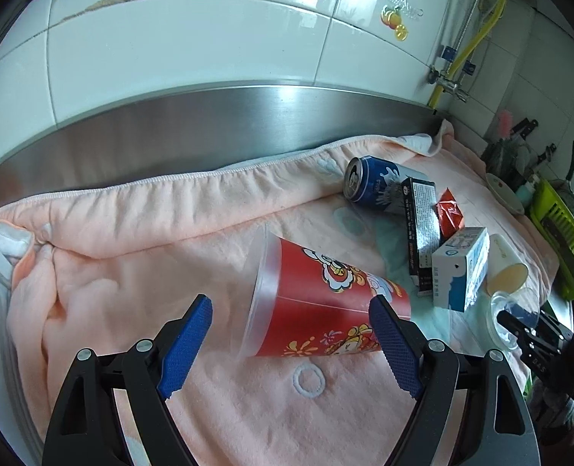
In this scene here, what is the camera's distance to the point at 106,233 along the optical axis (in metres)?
0.155

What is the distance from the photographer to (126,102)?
0.156 meters

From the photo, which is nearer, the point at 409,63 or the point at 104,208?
the point at 104,208

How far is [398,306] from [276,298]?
3.53 inches

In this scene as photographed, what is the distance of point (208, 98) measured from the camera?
203 millimetres

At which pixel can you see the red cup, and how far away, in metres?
[327, 313], 0.118 metres

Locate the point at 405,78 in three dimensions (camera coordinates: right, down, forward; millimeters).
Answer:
(247, -326, 367)

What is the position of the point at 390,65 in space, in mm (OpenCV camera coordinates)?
(190, -312, 321)

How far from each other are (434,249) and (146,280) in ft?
0.943

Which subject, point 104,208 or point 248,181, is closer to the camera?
point 104,208

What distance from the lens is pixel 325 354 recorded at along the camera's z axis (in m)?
0.134

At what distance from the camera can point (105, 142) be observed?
165 millimetres

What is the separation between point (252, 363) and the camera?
5.80 inches

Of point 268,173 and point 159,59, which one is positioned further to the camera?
point 268,173

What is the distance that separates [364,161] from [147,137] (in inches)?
9.38

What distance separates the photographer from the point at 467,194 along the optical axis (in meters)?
0.416

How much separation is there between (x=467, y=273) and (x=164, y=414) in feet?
0.799

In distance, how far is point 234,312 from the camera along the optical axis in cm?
17.0
